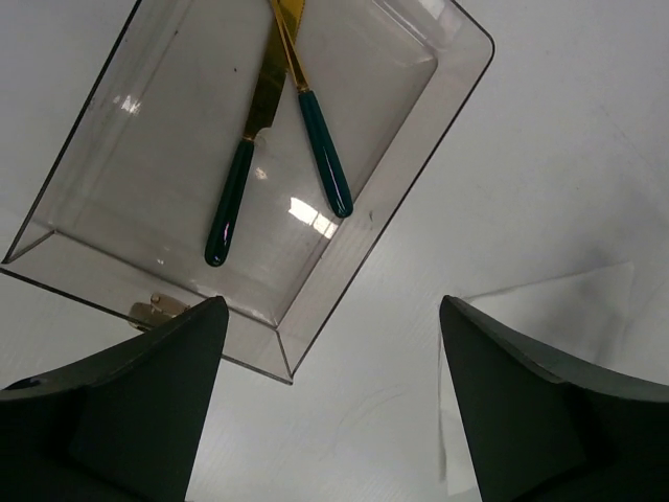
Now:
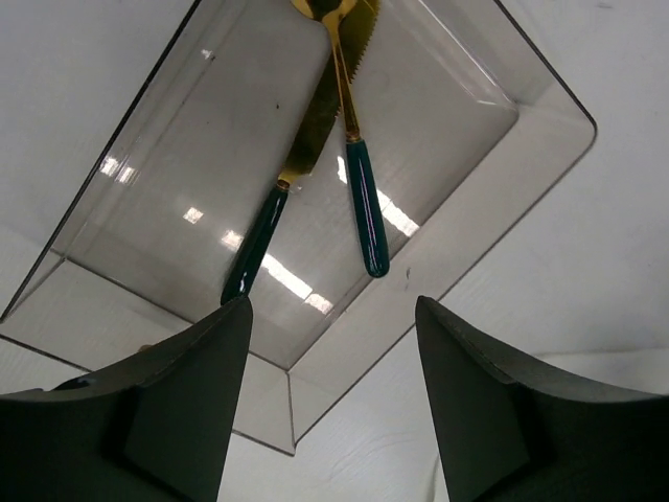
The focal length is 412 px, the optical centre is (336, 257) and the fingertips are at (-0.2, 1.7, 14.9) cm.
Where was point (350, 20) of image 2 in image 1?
out of view
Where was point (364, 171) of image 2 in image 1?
[317, 119]
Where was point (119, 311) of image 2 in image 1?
[110, 273]
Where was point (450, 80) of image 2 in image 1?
[376, 37]
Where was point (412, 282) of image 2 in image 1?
[375, 223]
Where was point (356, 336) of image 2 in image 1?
[335, 279]
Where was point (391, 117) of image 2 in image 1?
[333, 71]
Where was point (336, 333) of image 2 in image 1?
[315, 281]
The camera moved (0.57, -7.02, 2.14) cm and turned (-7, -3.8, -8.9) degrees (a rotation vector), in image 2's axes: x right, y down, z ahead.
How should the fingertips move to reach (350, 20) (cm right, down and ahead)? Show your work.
Match in image 1: out of view, so can't triangulate
Depth by eye ≈ 19.4 cm
Right of the camera = (x − centre x) × depth / focal length = (350 − 336) × 19.4 / 412 = 0.7 cm
Down from the camera = (y − centre y) × depth / focal length = (20 − 257) × 19.4 / 412 = -11.2 cm
From the fingertips = (right, down, depth) − fingertips = (0.7, -11.2, 19.4) − (-0.2, 1.7, 14.9) = (0.9, -12.9, 4.5) cm
Between the fingers? no
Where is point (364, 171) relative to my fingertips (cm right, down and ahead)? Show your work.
Match in image 1: (317, 119)
Lens distortion: small
Without the rotation = (317, 119) rotated by (7, 3.8, 8.9) degrees = (371, 61)
Parallax in y = 61 − 171 = -110 px
Pixels from centre = 61 − 257 = -196 px
Depth = (focal length × move down − pixels from centre × move ahead) / parallax = (412 × (-7.02) − (-196) × 2.14) / (-110) = (-2892.24 − (-419.44)) / (-110) = -2472.8 / (-110) = 22.5 cm
Right of the camera = (x − centre x) × depth / focal length = (364 − 336) × 22.5 / 412 = 1.5 cm
Down from the camera = (y − centre y) × depth / focal length = (171 − 257) × 22.5 / 412 = -4.7 cm
From the fingertips = (right, down, depth) − fingertips = (1.5, -4.7, 22.5) − (-0.2, 1.7, 14.9) = (1.7, -6.4, 7.6) cm
Between the fingers? no
